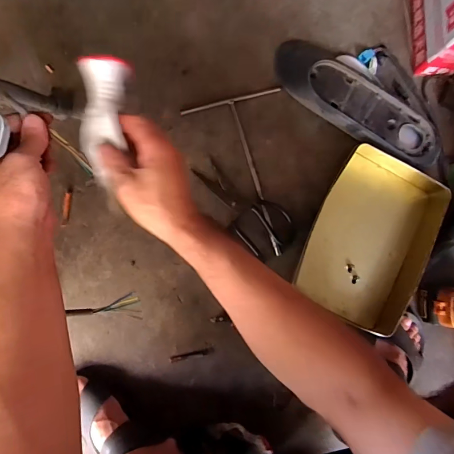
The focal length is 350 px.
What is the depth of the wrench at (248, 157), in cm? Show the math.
Edge pixels: (277, 87), (276, 255)
Real size across the view ≈ 31.0 cm
Size in pixels = sqrt((277 - 276)^2 + (255 - 87)^2) = 168 px
Depth = focal length * real size / size in pixels = 350 * 31.0 / 168 = 64.6 cm
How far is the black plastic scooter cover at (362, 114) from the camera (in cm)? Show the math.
Edge pixels: (274, 53), (442, 151)
Real size across the view ≈ 37.0 cm
Size in pixels = sqrt((442 - 274)^2 + (151 - 53)^2) = 194 px
Depth = focal length * real size / size in pixels = 350 * 37.0 / 194 = 66.8 cm
